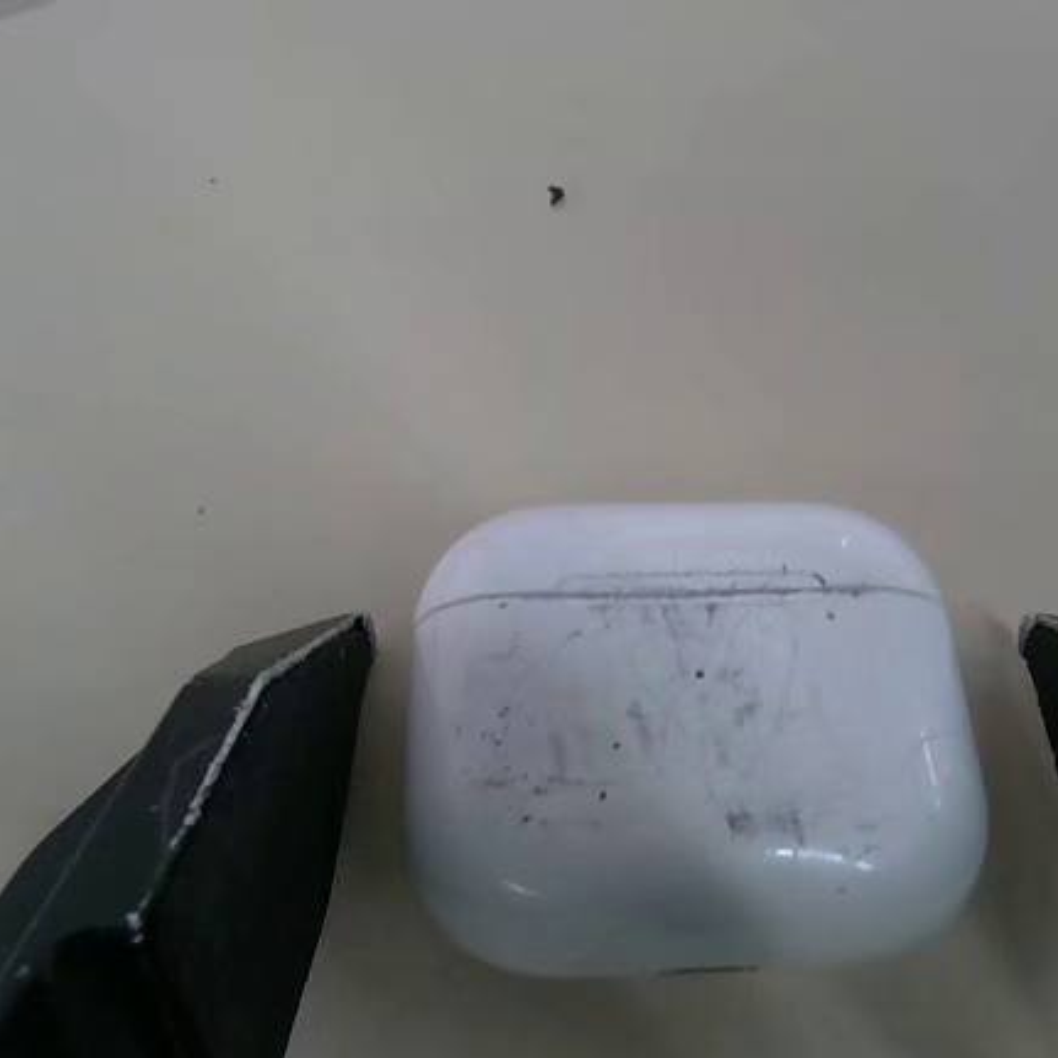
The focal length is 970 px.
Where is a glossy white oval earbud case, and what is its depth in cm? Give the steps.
Pixel: (693, 749)
Opposite edges: (410, 751), (969, 721)
Apparent size = √((969 - 410)² + (751 - 721)²) = 560 px
Actual size ≈ 5.0 cm
Depth = focal length × actual size / apparent size = 970 × 5.0 / 560 = 8.7 cm
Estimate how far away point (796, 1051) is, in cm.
8.9
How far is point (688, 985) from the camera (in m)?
0.091
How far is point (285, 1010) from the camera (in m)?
0.072
